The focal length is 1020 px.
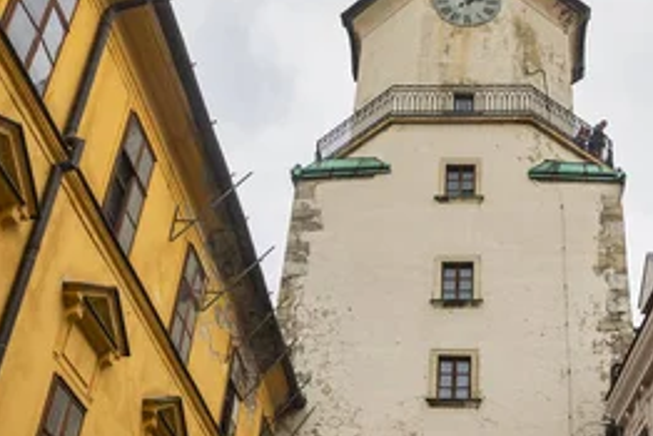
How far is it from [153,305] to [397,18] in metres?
19.1

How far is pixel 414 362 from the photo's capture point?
22.9m

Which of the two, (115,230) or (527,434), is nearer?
(115,230)

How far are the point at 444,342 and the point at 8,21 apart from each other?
15.5 m

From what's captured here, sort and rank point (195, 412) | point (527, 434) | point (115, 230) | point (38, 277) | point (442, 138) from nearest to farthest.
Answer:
point (38, 277) < point (115, 230) < point (195, 412) < point (527, 434) < point (442, 138)

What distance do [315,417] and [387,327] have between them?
256cm

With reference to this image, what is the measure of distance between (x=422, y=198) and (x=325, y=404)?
5.71 m

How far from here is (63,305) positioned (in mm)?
10675

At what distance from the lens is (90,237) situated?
11258mm

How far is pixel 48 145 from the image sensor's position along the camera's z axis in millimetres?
10154

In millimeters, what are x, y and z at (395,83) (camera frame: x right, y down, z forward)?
(1949, -3802, 28655)

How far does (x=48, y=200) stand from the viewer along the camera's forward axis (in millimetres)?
10021

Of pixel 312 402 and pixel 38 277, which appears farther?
pixel 312 402

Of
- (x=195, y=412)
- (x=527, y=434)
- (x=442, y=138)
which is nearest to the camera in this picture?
(x=195, y=412)

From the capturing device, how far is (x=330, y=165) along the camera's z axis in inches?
1038

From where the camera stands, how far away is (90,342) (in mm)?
11373

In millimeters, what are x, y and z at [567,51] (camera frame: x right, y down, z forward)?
(7249, -5027, 29930)

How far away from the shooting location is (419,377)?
74.4ft

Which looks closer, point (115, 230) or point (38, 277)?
point (38, 277)

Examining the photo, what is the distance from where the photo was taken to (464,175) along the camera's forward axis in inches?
1011

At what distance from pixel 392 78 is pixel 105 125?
18038mm

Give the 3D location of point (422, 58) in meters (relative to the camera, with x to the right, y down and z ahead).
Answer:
(2.73, -4.52, 28.64)

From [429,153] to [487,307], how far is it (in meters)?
4.71
